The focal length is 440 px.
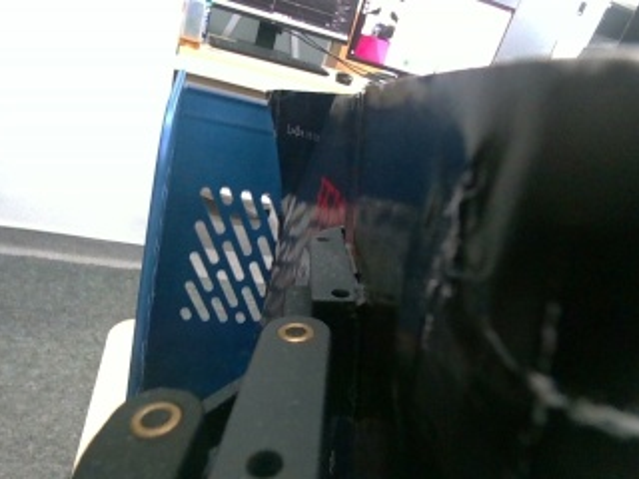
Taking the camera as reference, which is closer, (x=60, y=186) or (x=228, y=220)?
(x=228, y=220)

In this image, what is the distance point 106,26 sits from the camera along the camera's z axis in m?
1.183

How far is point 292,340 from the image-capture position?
71mm

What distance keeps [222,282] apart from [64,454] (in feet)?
3.006

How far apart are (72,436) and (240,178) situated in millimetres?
992

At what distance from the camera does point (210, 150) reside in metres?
0.212

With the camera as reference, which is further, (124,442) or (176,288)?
(176,288)

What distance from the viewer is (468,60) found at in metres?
1.872

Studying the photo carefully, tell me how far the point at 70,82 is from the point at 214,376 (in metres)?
1.272

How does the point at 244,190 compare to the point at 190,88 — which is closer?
the point at 190,88

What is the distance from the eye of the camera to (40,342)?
1.131 m

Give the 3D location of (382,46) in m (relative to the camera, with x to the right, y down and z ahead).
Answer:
(0.254, -0.781, 1.757)

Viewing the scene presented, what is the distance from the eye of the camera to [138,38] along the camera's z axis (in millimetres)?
1217

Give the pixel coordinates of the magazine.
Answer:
(328, 200)

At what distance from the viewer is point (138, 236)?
1530 millimetres

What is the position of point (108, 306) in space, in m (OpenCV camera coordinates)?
(-0.649, 0.206, 1.318)

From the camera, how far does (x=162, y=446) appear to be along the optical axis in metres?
0.053

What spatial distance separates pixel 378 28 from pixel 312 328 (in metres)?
1.866
